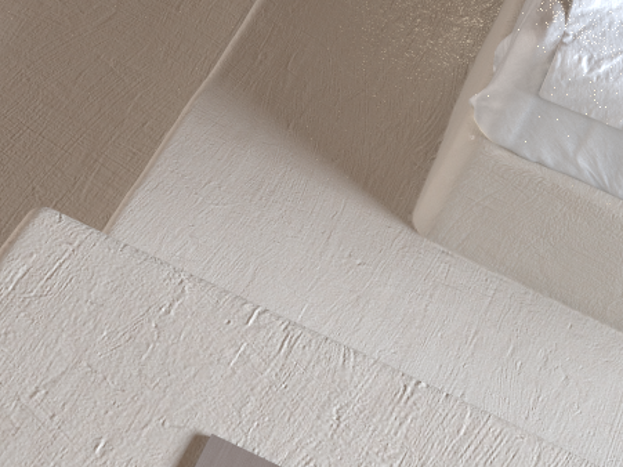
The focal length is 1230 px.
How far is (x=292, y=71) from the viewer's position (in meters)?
2.05

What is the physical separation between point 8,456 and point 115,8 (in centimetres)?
138

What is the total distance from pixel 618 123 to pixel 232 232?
0.56 meters

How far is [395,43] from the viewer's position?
2149mm

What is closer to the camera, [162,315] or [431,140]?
[162,315]

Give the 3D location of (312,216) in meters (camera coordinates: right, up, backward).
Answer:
(0.00, 0.03, -1.87)

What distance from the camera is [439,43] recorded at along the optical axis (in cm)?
218

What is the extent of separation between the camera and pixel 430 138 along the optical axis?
203cm

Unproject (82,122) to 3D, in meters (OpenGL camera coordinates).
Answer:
(-0.40, 0.19, -2.14)

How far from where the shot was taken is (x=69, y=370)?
1.18m

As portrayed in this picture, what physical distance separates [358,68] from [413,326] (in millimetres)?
510

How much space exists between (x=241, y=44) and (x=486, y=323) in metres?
0.63

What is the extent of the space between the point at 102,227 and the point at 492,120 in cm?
68

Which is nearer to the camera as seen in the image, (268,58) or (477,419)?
(477,419)

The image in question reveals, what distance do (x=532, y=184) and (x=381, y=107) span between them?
39 cm

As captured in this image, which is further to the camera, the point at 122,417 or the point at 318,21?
the point at 318,21

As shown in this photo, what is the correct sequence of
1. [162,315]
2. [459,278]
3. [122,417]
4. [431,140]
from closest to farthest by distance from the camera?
[122,417] < [162,315] < [459,278] < [431,140]

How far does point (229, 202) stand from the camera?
1845mm

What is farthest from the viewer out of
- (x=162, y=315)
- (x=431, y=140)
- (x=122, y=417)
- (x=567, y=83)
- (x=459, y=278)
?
(x=431, y=140)

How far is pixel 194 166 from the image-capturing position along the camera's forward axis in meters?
1.87

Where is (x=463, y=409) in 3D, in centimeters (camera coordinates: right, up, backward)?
(16, -18, -127)

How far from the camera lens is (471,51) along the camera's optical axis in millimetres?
2175

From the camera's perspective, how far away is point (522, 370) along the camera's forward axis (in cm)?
179
